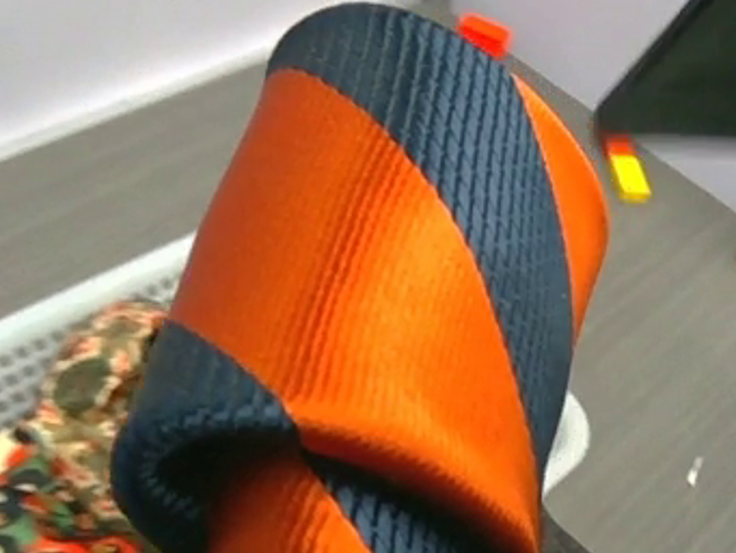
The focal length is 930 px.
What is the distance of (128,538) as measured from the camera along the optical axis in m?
0.499

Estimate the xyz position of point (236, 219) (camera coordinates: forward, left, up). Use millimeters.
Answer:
(77, 10, 5)

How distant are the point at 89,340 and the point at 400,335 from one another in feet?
1.585

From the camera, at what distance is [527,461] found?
0.240 feet

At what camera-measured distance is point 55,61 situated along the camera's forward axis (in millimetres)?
797

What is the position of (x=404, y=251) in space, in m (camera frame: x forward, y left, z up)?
(0.070, -0.003, 0.002)

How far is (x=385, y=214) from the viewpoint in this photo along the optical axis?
0.234ft

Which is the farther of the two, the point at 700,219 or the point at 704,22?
the point at 700,219

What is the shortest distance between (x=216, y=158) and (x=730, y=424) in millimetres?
475

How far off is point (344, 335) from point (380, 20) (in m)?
0.030

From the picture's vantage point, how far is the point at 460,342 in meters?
0.070

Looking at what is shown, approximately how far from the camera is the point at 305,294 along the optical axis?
0.069 meters

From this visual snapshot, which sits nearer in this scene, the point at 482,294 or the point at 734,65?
the point at 482,294

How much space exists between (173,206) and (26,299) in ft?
0.464

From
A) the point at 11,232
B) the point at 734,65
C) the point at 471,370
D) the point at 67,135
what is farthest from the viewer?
the point at 67,135

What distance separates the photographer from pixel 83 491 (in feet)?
1.631

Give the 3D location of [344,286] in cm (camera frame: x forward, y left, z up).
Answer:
(6.9, 0.2, -0.1)

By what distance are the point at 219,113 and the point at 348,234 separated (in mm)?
815

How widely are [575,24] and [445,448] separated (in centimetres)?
95.7

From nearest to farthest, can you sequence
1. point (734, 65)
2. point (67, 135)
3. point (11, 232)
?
1. point (734, 65)
2. point (11, 232)
3. point (67, 135)

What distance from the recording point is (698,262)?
2.661 ft

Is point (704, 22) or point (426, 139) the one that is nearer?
point (426, 139)

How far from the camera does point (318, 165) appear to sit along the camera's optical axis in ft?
0.246
